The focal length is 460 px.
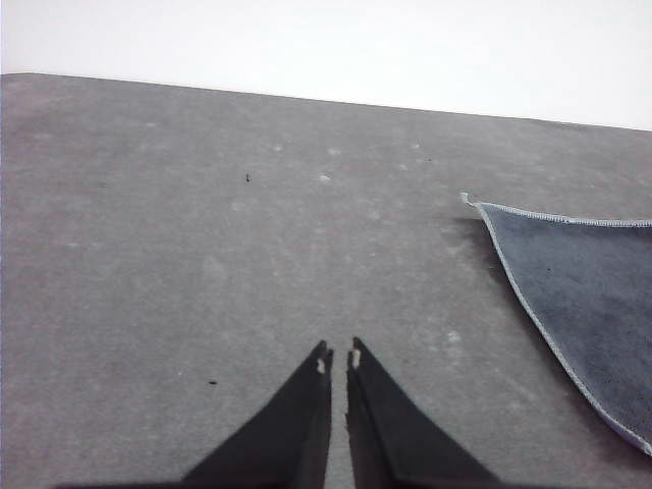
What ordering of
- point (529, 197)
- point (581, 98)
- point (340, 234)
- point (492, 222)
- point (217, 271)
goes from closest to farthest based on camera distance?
point (217, 271), point (340, 234), point (492, 222), point (529, 197), point (581, 98)

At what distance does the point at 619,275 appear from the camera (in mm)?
393

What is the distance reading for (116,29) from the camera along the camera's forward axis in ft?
2.013

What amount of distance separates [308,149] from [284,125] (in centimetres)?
7.5

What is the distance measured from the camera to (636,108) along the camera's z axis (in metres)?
0.777

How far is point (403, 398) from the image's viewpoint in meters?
0.093

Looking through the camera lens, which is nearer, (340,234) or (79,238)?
(79,238)

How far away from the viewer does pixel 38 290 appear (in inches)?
11.34

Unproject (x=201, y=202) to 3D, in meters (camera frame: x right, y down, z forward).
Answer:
(-0.120, -0.036, 0.404)

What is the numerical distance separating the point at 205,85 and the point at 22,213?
1.246 ft

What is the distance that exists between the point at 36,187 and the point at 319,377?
0.388 metres

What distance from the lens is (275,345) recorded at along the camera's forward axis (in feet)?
0.905

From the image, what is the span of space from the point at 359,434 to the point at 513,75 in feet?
2.428

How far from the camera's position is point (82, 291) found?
0.960 feet

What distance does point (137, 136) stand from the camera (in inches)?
19.82

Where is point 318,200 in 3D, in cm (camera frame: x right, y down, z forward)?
(-2.0, -4.1, 43.7)

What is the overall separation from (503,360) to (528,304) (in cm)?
6.9

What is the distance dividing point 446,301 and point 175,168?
288mm

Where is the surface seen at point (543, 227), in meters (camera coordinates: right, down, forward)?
(0.191, -0.015, 0.435)

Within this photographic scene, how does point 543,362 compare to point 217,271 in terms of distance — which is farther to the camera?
point 217,271

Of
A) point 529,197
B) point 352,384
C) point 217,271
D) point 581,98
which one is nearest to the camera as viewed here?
point 352,384

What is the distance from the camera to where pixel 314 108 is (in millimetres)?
672
